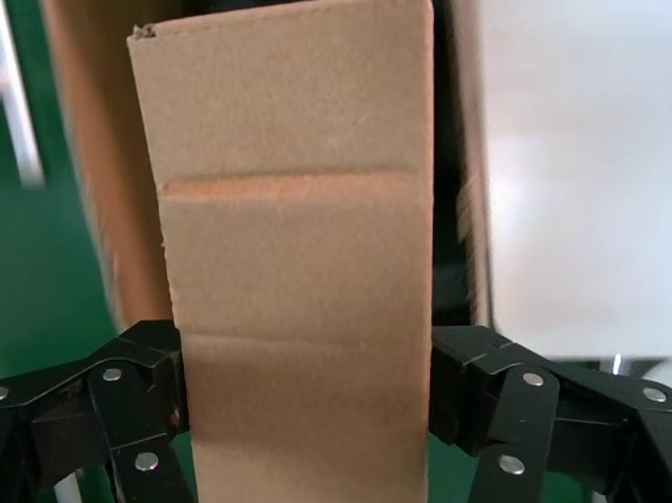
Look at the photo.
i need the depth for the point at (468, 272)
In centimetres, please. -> It's 57.2 cm away.
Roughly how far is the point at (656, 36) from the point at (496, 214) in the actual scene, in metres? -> My estimate is 0.185 m.
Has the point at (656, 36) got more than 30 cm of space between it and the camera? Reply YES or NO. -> YES
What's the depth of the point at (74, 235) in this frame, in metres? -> 1.417 m, roughly.
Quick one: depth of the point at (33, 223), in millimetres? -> Looks like 1424 mm.
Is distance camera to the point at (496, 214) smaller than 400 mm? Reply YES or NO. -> NO
